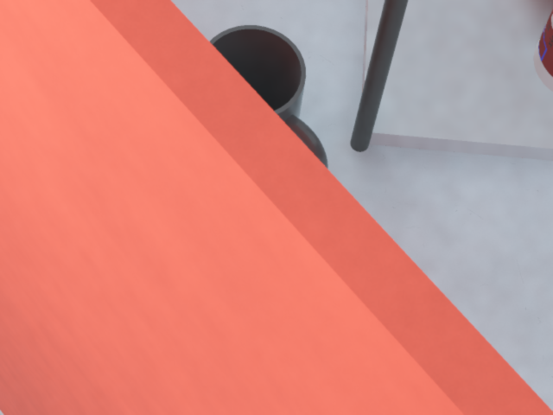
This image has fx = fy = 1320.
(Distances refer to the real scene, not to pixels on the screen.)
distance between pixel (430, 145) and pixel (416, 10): 10.7 cm
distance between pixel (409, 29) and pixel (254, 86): 12.9 cm
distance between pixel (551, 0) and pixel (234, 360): 54.6 cm
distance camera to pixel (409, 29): 96.8 cm
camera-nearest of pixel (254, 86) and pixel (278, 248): pixel (278, 248)
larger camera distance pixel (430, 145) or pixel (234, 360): pixel (430, 145)
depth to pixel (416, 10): 97.6 cm
